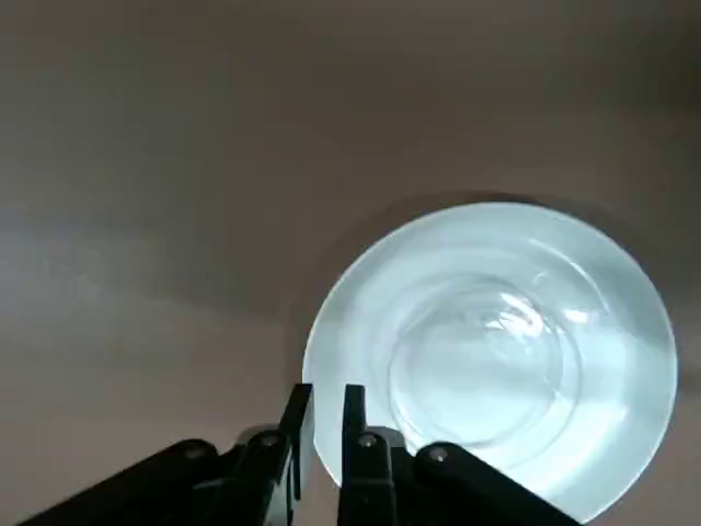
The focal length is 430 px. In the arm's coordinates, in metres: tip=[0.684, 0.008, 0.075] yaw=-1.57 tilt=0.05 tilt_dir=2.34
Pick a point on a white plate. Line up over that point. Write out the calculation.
White plate: pixel (500, 331)
Where the gripper would land: (342, 348)
Error right in the picture ~ 0.081 m
Error up in the picture ~ 0.008 m
Picture right, in the arm's axes = (cos(yaw), sin(yaw)) = (cos(-1.57), sin(-1.57)) = (0.001, -1.000)
Picture up, in the arm's axes = (-sin(yaw), cos(yaw)) = (1.000, 0.001)
Move = error right * picture right + error up * picture up = 0.081 * (0.001, -1.000) + 0.008 * (1.000, 0.001) = (0.008, -0.081) m
Target = tip + move = (0.684, 0.008) + (0.008, -0.081) = (0.692, -0.073) m
Distance to move = sqrt(0.008**2 + (-0.081)**2) = 0.081 m
Lined up before the move (within 0.02 m)? 0.081 >= 0.02, so no
